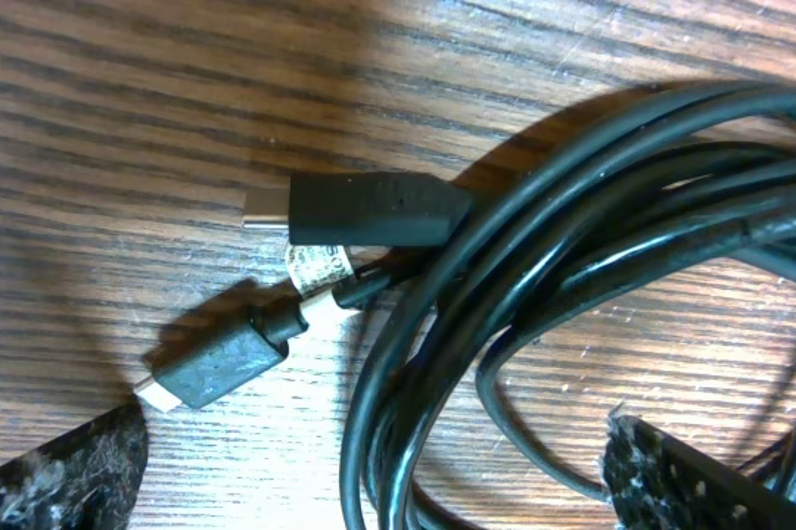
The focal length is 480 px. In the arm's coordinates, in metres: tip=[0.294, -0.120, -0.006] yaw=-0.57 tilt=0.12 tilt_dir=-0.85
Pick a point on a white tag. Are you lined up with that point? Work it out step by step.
White tag: at (317, 264)
Where the gripper would land: (375, 435)
Gap right in the image ≈ -0.009 m
Gap up in the image ≈ 0.037 m
Image right, in the arm's axes = (cos(yaw), sin(yaw)) = (cos(-0.57), sin(-0.57)) = (0.842, -0.540)
Image up, in the arm's axes = (-sin(yaw), cos(yaw)) = (0.540, 0.842)
Move = gap right × image right + gap up × image up = -0.009 × (0.842, -0.540) + 0.037 × (0.540, 0.842) = (0.012, 0.036) m
Target = tip + move = (0.294, -0.120) + (0.012, 0.036) = (0.306, -0.084) m
Distance to move = √(0.012² + 0.036²) = 0.038 m
Lined up (within 0.02 m)? 0.038 ≥ 0.02, so no
